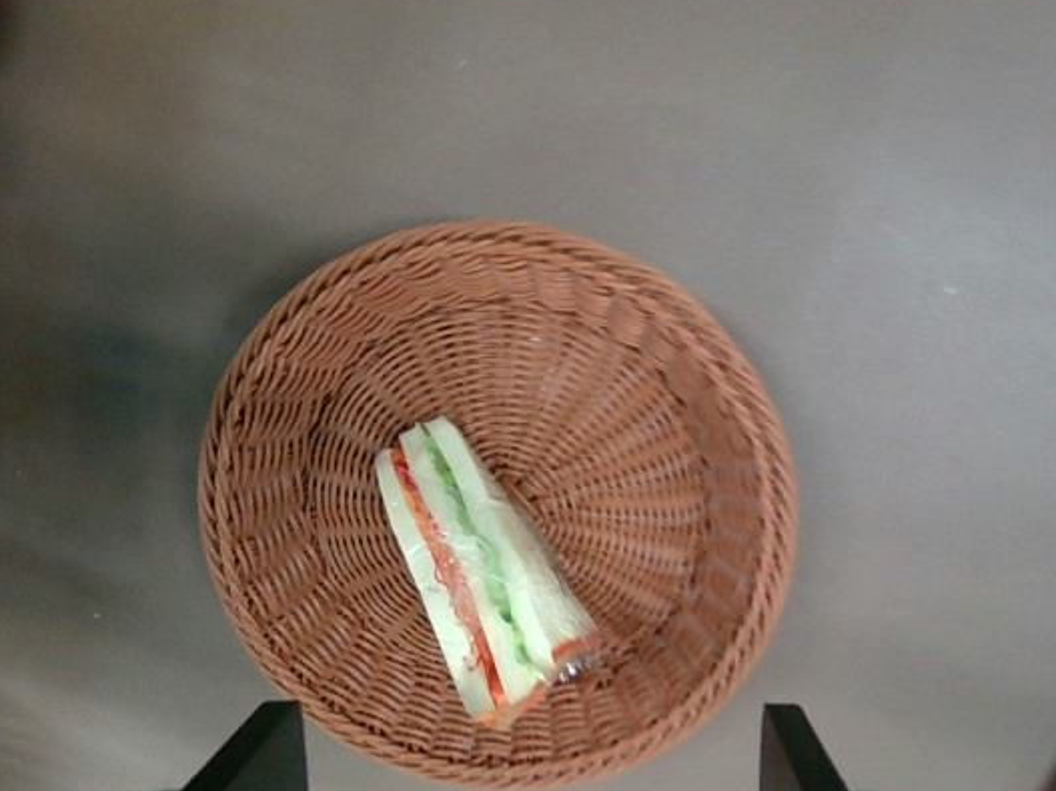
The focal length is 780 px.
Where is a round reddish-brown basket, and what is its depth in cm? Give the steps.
Location: (616, 409)
Edges: (201, 504), (794, 504)
Size in the image = 794 − 201 = 593 px
Actual size ≈ 28.9 cm
Distance from the camera = focal length × actual size ÷ size in the image = 780 × 28.9 ÷ 593 = 38.0 cm
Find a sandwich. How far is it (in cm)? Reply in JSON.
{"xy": [513, 629], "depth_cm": 33.0}
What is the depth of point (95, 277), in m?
0.41
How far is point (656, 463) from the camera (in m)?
0.41
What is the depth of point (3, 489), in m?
0.44
